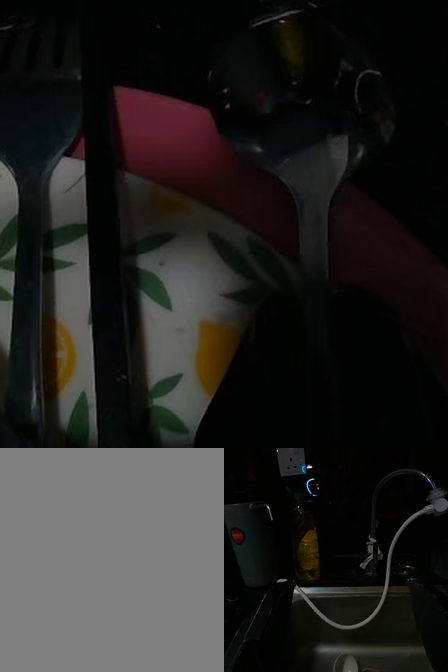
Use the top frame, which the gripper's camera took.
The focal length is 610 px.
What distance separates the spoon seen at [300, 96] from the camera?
about 4.7 inches
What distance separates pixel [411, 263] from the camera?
about 4.4 inches
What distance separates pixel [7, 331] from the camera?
about 4.6 inches
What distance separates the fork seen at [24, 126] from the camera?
about 5.1 inches
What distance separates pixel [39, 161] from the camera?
about 5.0 inches
